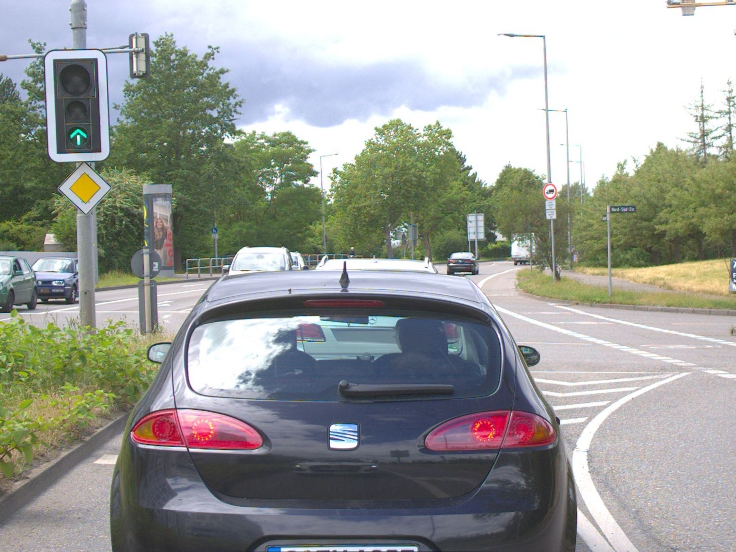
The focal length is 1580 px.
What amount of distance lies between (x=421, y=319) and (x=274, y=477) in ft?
2.65

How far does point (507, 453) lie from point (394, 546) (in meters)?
0.57

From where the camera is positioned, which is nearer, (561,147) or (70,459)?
(70,459)

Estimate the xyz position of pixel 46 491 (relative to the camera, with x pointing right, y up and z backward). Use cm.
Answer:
(-199, -132, -972)

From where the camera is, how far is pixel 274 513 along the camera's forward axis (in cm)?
523

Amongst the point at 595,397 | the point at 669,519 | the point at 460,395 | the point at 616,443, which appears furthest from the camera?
the point at 595,397

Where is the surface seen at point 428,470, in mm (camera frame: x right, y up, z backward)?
(200, -640, -5227)

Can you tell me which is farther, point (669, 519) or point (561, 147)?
point (561, 147)

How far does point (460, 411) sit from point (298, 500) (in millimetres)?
638

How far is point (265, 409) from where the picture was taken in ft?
17.9

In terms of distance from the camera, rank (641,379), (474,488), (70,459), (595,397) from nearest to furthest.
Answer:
(474,488), (70,459), (595,397), (641,379)

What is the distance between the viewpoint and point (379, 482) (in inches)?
208

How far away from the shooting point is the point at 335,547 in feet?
16.8

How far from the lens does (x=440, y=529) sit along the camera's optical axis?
16.7 feet

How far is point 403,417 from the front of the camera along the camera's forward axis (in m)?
5.29

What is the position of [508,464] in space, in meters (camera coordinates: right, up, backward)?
(0.48, -0.63, -5.35)

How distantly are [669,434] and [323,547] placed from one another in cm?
901

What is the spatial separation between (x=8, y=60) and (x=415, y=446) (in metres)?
30.3

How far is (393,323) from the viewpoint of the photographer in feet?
17.6

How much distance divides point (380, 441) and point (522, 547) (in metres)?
0.59

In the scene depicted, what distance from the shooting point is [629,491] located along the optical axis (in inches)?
411

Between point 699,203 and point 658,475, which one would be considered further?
point 699,203

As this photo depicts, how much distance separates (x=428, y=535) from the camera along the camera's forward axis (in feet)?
16.9
